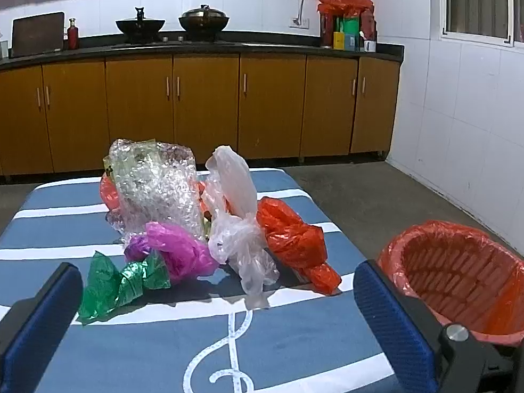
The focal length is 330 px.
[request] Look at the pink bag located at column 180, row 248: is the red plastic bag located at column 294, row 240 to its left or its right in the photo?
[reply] Right
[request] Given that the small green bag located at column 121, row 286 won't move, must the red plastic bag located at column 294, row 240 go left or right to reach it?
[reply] Left
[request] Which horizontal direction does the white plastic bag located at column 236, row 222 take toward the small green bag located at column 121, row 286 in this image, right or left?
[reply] Left
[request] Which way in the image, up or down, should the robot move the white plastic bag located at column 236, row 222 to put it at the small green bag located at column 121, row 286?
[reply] Down
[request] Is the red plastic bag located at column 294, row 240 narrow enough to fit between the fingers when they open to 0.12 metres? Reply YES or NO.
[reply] YES
